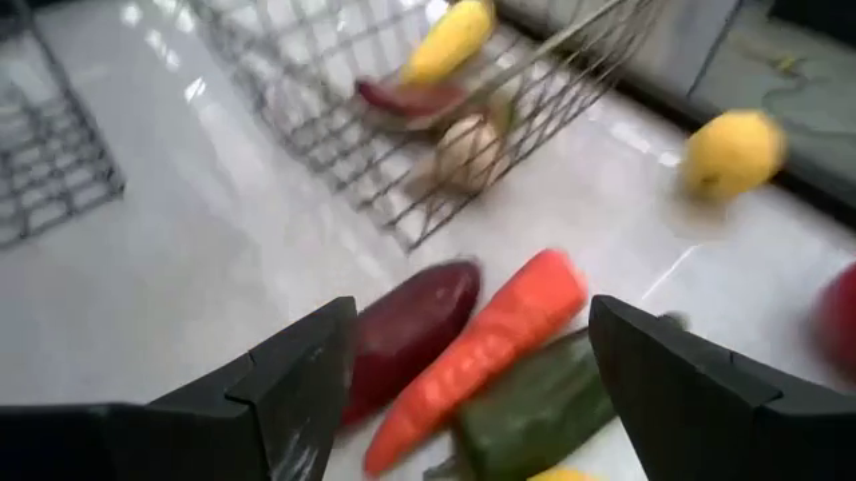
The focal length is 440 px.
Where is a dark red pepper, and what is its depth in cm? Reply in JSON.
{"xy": [411, 322], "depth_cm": 22.6}
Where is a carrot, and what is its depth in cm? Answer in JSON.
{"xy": [539, 299], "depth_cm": 22.8}
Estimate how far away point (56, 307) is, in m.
0.276
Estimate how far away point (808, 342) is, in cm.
24.8
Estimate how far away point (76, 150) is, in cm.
36.4
